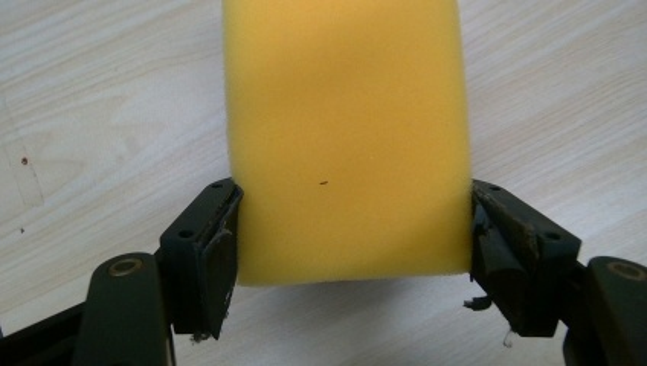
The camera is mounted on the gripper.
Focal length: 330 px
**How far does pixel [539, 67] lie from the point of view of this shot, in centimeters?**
Approx. 15.3 cm

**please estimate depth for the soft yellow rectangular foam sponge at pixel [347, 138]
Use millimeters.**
Approx. 92 mm

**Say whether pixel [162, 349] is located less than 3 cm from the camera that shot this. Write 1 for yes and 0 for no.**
0

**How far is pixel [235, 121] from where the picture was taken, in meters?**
Approx. 0.095 m

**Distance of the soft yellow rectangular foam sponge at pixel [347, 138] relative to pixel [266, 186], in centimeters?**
Approx. 2.6 cm

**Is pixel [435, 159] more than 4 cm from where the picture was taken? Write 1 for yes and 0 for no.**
1

